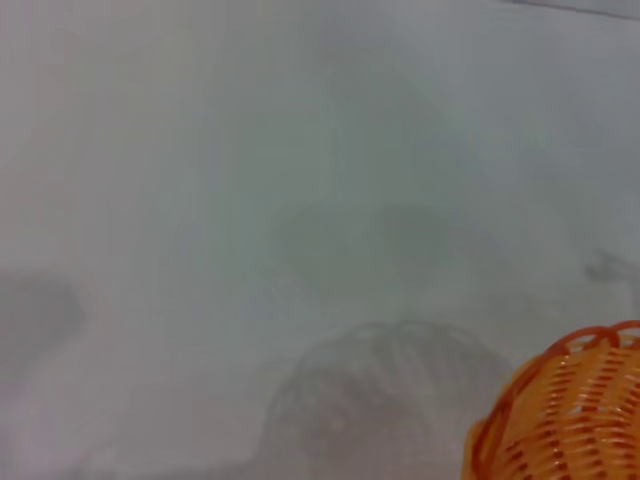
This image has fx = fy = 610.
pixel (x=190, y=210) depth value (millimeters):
298
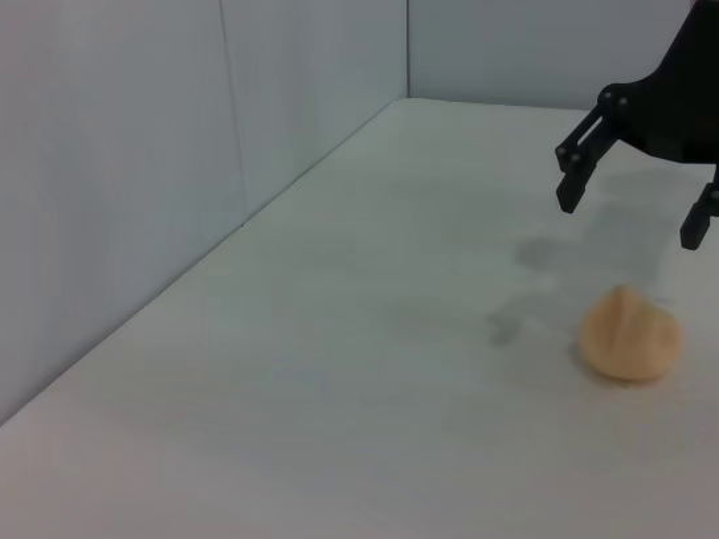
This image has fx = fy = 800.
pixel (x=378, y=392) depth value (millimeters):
488
